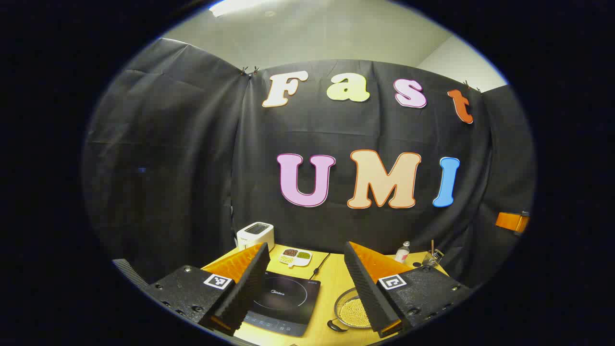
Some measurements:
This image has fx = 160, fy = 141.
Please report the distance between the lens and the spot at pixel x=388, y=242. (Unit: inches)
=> 25.5 inches.
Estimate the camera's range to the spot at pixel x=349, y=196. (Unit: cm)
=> 68.4 centimeters.
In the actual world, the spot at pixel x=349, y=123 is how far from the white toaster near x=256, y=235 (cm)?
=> 72.7 centimeters.
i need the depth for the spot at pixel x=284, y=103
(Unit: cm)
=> 74.8 centimeters.
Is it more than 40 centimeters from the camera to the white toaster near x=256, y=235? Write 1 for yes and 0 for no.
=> 1
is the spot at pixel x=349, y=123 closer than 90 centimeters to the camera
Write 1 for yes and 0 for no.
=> 1
